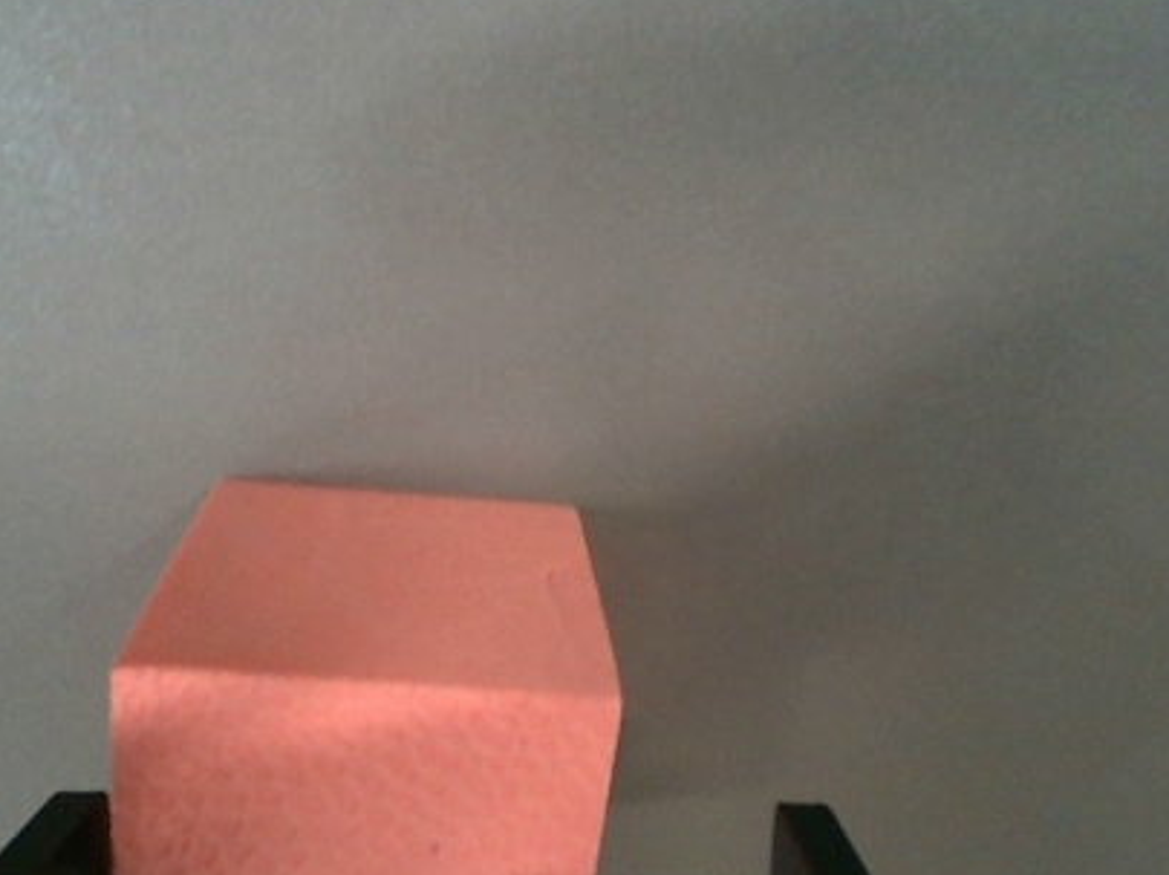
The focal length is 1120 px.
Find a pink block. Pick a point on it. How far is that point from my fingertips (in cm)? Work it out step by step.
Where the fingertips would meet: at (444, 857), depth ≈ 16.4 cm
Pink block: at (368, 694), depth ≈ 12.8 cm
Ahead = object depth − fingertip depth = 12.8 − 16.4 = -3.6 cm
Right of the fingertips ≈ -0.6 cm
Down from the fingertips ≈ -3.2 cm
Distance = √(ahead² + right² + down²) = √((-3.6)² + (-0.6)² + (-3.2)²) = 4.9 cm
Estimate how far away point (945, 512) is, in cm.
19.1
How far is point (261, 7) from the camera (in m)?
0.164
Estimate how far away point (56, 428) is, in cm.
18.1
